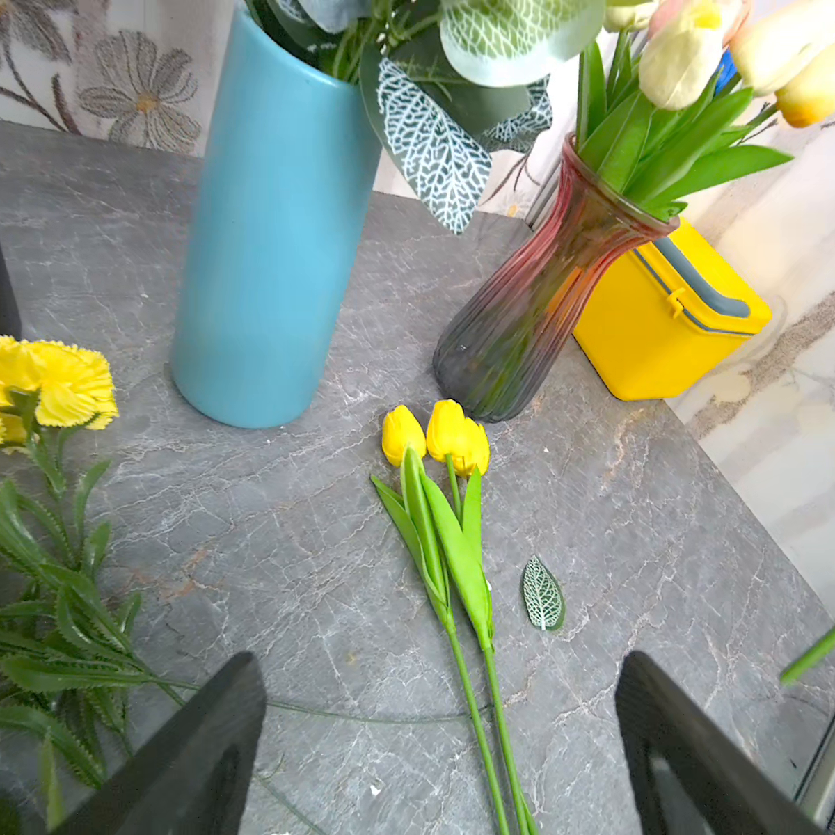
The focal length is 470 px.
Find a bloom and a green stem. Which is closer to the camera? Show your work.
Bloom: pixel (681, 56), depth ≈ 20.8 cm
Green stem: pixel (490, 772), depth ≈ 26.2 cm
Compare the depths: 20.8 < 26.2
Closer to the camera: bloom
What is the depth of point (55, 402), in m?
0.230
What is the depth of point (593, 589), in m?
0.382
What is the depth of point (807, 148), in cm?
54.8
